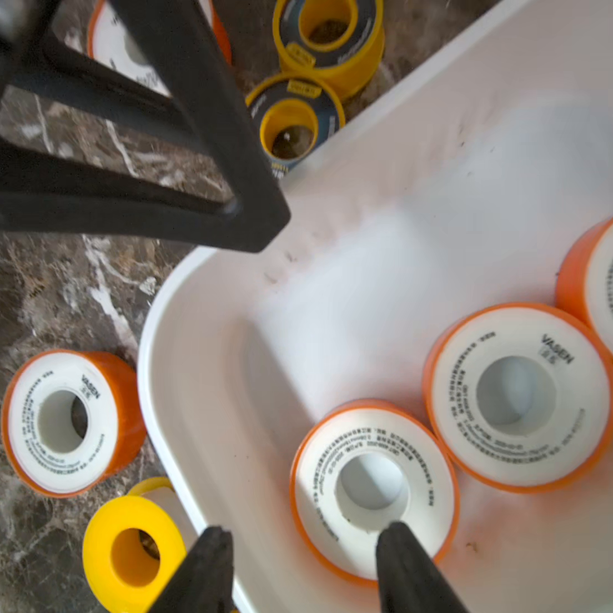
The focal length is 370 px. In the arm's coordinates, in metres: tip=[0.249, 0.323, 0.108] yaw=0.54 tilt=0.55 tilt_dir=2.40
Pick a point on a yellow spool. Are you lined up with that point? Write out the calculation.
Yellow spool: at (341, 61)
Going straight down, the gripper lands at: (333, 465)
Offset right in the picture ≈ 0.002 m
Offset up in the picture ≈ 0.177 m
Picture right, in the arm's axes = (cos(yaw), sin(yaw)) = (cos(0.54), sin(0.54)) = (0.858, 0.514)
Picture up, in the arm's axes = (-sin(yaw), cos(yaw)) = (-0.514, 0.858)
Move = offset right × picture right + offset up × picture up = 0.002 × (0.858, 0.514) + 0.177 × (-0.514, 0.858) = (-0.089, 0.153) m
Target = tip + move = (0.249, 0.323) + (-0.089, 0.153) = (0.160, 0.476) m
Distance to move = √((-0.089)² + 0.153²) = 0.177 m
Lined up (within 0.02 m)? 0.177 ≥ 0.02, so no
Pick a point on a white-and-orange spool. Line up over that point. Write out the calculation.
White-and-orange spool: at (63, 461)
Going straight down, the gripper lands at: (333, 465)
Offset right in the picture ≈ -0.142 m
Offset up in the picture ≈ -0.008 m
Picture right, in the arm's axes = (cos(yaw), sin(yaw)) = (cos(0.54), sin(0.54)) = (0.858, 0.514)
Picture up, in the arm's axes = (-sin(yaw), cos(yaw)) = (-0.514, 0.858)
Move = offset right × picture right + offset up × picture up = -0.142 × (0.858, 0.514) + (-0.008) × (-0.514, 0.858) = (-0.118, -0.080) m
Target = tip + move = (0.249, 0.323) + (-0.118, -0.080) = (0.131, 0.243) m
Distance to move = √((-0.118)² + (-0.080)²) = 0.143 m
Lined up before the move (within 0.02 m)? 0.143 ≥ 0.02, so no
